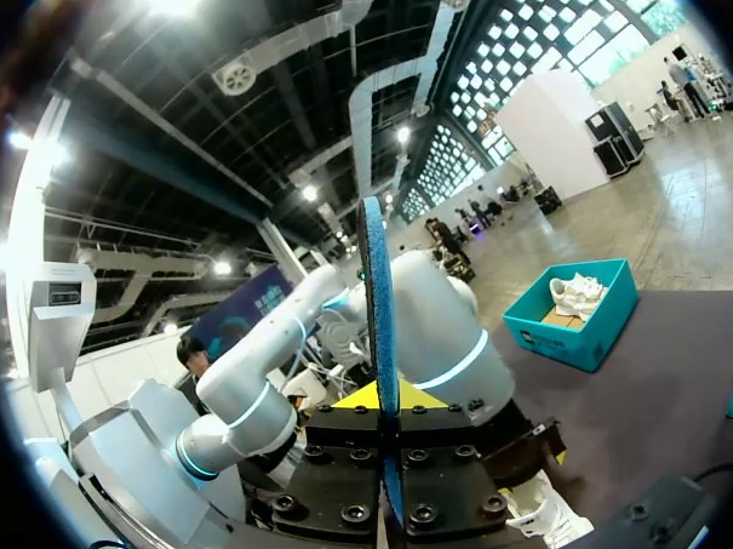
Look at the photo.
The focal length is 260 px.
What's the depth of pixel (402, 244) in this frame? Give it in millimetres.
Approx. 7060 millimetres.
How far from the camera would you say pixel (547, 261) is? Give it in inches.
Approx. 111.7 inches.
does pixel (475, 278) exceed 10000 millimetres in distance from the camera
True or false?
False.
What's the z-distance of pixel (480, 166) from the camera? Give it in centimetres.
Approx. 641.2 centimetres.
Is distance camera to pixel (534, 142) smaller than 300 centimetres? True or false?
False.
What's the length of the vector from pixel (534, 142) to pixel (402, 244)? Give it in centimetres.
Approx. 446.1 centimetres.
